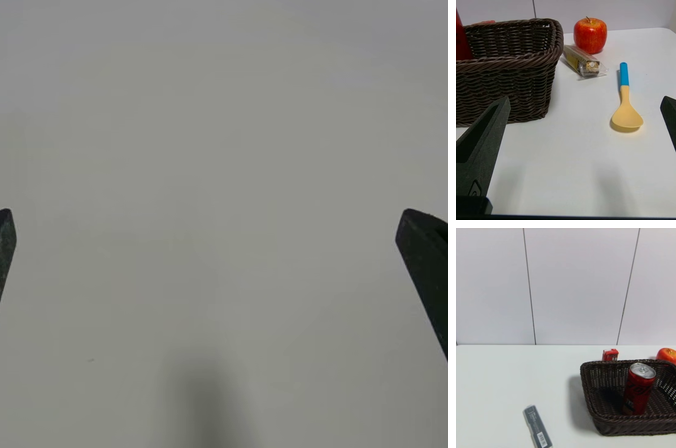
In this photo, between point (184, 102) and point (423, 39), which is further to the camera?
point (423, 39)

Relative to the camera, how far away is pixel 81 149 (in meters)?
0.316

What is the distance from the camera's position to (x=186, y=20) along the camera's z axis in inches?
18.55

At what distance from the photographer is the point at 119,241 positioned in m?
0.259

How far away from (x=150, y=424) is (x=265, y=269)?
0.092m

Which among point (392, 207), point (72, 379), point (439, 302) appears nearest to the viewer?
point (439, 302)

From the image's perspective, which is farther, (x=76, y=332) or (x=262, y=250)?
(x=262, y=250)

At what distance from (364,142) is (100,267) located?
7.23 inches

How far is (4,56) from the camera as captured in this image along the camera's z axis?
411 millimetres

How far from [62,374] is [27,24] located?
37.4 centimetres

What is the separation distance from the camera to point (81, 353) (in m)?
0.209

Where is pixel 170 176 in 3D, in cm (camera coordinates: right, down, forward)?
(-3.2, -2.7, 30.0)

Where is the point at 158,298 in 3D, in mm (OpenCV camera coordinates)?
(-30, 33, 233)

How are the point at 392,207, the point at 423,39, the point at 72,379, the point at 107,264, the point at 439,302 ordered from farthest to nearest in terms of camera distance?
the point at 423,39 > the point at 392,207 > the point at 107,264 > the point at 72,379 > the point at 439,302

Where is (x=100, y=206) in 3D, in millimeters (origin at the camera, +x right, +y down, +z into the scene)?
(-67, -9, 277)

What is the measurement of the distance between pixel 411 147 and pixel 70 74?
24.6cm

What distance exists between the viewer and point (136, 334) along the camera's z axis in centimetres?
21.8

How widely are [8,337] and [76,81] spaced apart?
23.2 centimetres

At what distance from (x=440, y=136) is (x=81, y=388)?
262 millimetres

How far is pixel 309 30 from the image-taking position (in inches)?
18.09

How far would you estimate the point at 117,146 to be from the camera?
0.320 meters

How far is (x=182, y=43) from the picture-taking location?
435 millimetres

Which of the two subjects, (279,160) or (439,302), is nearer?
(439,302)
